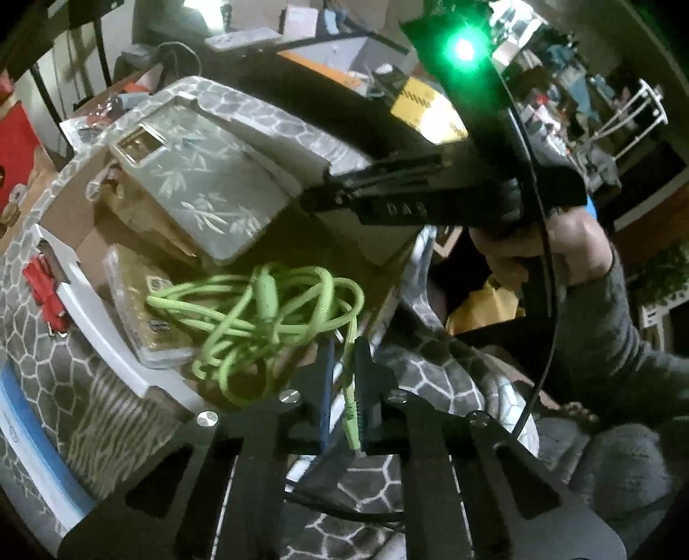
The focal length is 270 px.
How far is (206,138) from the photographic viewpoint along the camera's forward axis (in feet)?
0.517

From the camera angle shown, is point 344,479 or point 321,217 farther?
point 321,217

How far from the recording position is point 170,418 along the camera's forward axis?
14.3 centimetres

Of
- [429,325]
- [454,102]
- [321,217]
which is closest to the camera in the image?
[454,102]

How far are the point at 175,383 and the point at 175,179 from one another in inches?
5.04

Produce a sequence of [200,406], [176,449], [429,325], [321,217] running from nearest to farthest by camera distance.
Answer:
1. [176,449]
2. [200,406]
3. [321,217]
4. [429,325]

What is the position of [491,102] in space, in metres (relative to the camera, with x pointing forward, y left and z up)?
(0.082, -0.064, 0.075)

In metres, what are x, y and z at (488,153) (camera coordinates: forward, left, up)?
(0.099, -0.067, 0.057)

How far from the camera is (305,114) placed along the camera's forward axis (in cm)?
29.7

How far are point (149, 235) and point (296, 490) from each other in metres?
0.210

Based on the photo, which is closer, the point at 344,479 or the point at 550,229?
the point at 550,229

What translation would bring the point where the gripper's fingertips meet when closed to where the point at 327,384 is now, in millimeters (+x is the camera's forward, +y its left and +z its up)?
(-37, 5, -5)

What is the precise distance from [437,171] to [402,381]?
6.39 inches

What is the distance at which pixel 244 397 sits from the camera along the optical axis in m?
0.159

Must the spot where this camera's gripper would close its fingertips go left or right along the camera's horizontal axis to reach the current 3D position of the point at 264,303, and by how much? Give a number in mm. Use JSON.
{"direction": "left", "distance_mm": 43}

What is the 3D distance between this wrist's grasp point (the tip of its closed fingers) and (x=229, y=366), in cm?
7.1

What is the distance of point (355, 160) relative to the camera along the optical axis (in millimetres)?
269

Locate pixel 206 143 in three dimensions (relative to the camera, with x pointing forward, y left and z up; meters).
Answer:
(0.156, 0.097, 0.097)

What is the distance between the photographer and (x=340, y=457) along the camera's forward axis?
0.170 meters

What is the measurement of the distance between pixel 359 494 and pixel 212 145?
28.5 cm

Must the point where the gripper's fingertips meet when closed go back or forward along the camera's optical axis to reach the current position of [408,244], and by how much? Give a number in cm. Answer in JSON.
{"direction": "forward", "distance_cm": 5.5}

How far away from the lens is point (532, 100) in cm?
100.4

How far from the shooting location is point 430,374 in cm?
21.4

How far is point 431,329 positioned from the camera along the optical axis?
0.269 meters

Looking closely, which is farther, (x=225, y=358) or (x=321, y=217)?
(x=321, y=217)

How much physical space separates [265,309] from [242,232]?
0.045m

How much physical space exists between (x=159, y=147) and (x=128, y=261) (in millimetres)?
89
